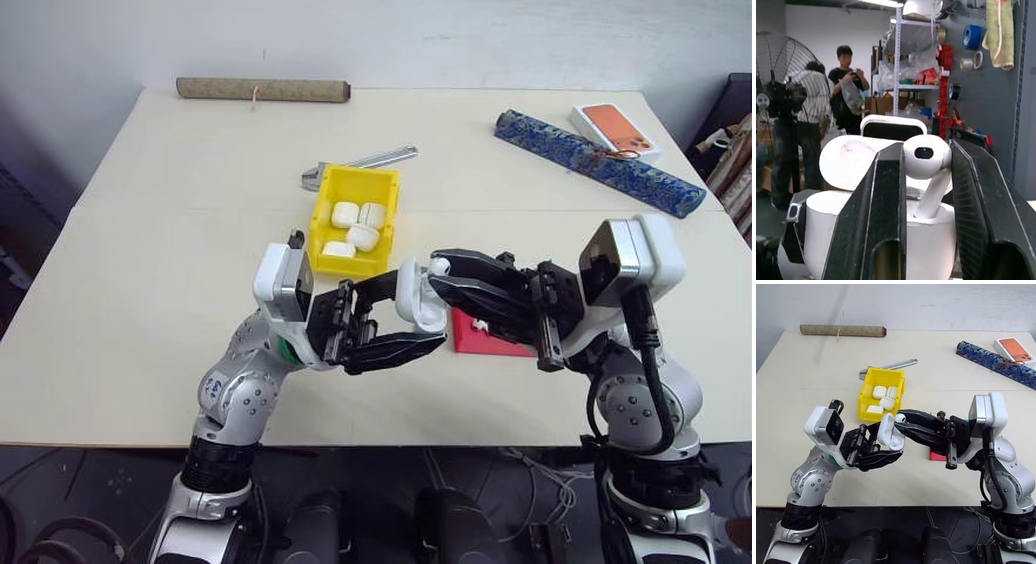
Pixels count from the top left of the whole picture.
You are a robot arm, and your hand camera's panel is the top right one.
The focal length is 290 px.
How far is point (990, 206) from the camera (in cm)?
6.2
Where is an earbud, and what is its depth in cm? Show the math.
Pixel: (926, 157)
Edge pixels: (925, 134), (936, 214)
Size in the image = √((936 − 925)² + (214 − 134)²) = 81 px
True size ≈ 2.9 cm
Depth = focal length × true size / size in the image = 290 × 2.9 / 81 = 10.4 cm
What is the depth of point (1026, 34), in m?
1.05
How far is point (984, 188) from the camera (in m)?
0.07
